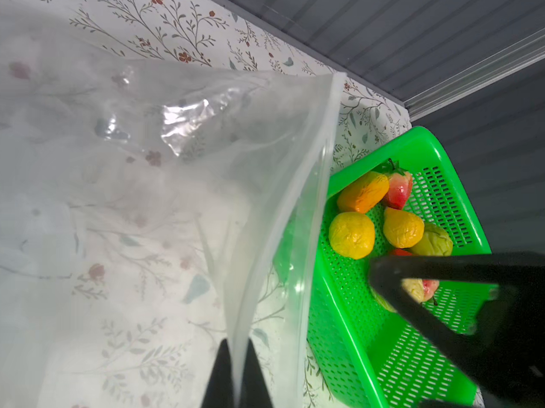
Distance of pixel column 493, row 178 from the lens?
approx. 25.7 inches
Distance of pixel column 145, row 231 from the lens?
approx. 9.6 inches
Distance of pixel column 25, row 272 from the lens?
approx. 7.1 inches
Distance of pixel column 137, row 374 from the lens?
approx. 8.7 inches
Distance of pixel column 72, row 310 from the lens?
approx. 7.8 inches
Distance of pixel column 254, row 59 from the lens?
approx. 15.9 inches
